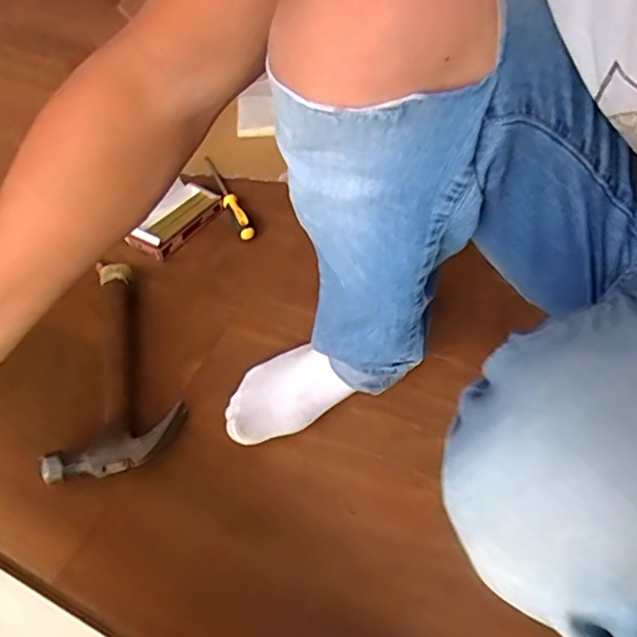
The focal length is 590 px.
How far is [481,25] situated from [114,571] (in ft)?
1.782

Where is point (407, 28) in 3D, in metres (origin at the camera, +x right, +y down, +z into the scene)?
(0.041, -0.133, 0.269)

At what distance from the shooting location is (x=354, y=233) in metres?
0.414

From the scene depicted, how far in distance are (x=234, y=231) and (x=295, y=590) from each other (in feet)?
1.611

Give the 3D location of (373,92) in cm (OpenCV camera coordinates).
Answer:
(2.7, -11.1, 29.0)

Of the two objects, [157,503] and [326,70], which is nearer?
[326,70]

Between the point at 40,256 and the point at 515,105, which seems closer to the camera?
the point at 515,105

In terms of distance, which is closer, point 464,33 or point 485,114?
point 464,33

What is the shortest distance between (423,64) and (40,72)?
1.047 m

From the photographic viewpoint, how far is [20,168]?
1.263 ft

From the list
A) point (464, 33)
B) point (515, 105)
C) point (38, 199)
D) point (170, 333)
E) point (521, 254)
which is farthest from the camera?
point (170, 333)

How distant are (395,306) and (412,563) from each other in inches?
10.92

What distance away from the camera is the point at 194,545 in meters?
0.580

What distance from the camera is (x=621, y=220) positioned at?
1.391ft

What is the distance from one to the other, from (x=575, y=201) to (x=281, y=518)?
16.06 inches

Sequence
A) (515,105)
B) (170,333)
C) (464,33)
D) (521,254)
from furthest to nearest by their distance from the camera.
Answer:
1. (170,333)
2. (521,254)
3. (515,105)
4. (464,33)

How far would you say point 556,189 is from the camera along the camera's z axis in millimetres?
373

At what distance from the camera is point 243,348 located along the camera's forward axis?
2.385ft

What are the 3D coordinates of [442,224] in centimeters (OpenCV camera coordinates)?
(8.0, -6.1, 37.9)

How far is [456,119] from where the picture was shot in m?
0.309

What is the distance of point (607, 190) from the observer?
1.293 ft

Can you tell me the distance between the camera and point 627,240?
0.431 meters

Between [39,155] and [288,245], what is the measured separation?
463mm
